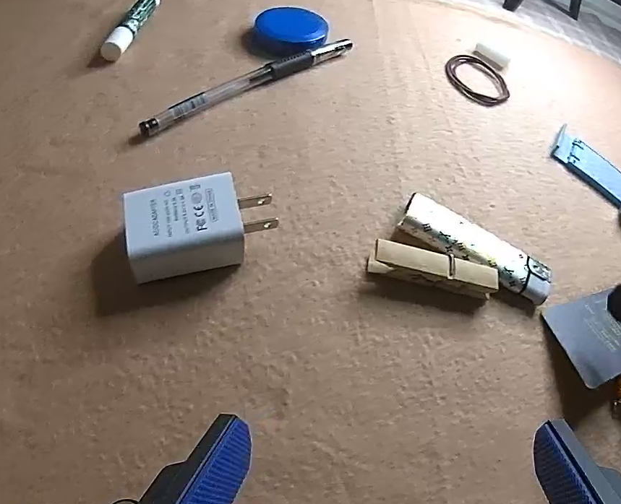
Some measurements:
Out of the spot at pixel column 79, row 155 and the spot at pixel column 365, row 398, which is closer in?
A. the spot at pixel column 365, row 398
B. the spot at pixel column 79, row 155
A.
Work out how far the white charger located at column 183, row 233 is from the spot at pixel column 196, row 123.
A. 183 mm
B. 42 mm
C. 87 mm
C.
The white charger located at column 183, row 233 — depth?
A. 256 mm
B. 105 mm
C. 164 mm
C.
Can you tell how far the spot at pixel column 251, row 157 is from the camera?
A. 125 mm
B. 218 mm
B.
